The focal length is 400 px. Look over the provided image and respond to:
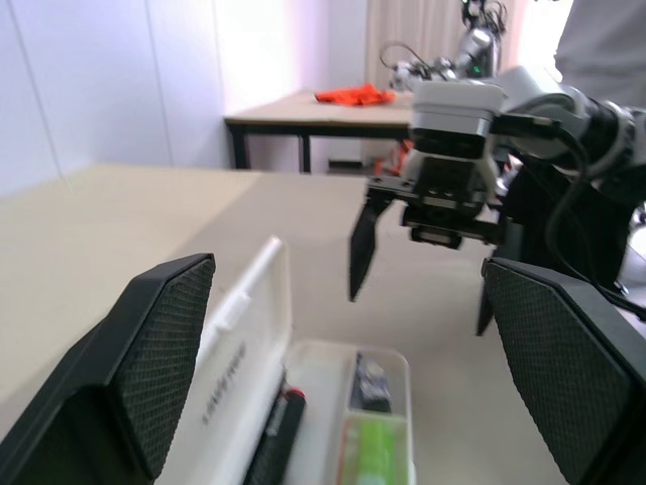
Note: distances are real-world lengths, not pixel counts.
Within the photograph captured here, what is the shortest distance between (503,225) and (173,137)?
91.3 cm

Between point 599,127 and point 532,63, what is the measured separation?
0.077 m

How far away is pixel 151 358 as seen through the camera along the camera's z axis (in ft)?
0.218

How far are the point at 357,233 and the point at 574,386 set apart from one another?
229 mm

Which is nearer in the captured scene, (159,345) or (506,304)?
(159,345)

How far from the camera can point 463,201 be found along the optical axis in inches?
10.65

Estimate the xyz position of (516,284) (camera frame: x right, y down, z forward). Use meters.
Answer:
(0.043, 0.009, 0.087)

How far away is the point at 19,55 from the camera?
2.102 feet

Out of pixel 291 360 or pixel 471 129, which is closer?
pixel 471 129

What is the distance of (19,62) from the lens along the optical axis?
64.2cm

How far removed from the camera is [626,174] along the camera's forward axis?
345mm

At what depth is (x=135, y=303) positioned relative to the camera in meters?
0.069

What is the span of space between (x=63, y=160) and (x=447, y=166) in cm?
73.8

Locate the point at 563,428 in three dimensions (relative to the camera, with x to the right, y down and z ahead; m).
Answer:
(0.043, 0.033, 0.069)

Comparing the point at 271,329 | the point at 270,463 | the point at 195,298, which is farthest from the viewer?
the point at 271,329

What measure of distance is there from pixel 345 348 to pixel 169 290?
0.834ft

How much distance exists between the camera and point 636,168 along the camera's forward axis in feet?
1.113

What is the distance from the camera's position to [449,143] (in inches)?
9.99

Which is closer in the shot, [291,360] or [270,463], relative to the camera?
[270,463]

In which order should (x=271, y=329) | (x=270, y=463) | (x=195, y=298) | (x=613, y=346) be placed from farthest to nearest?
(x=271, y=329)
(x=270, y=463)
(x=195, y=298)
(x=613, y=346)

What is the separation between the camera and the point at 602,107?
32.4 centimetres

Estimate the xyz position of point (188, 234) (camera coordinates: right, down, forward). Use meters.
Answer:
(-0.177, -0.013, 0.538)

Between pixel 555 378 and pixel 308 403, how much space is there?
215 millimetres
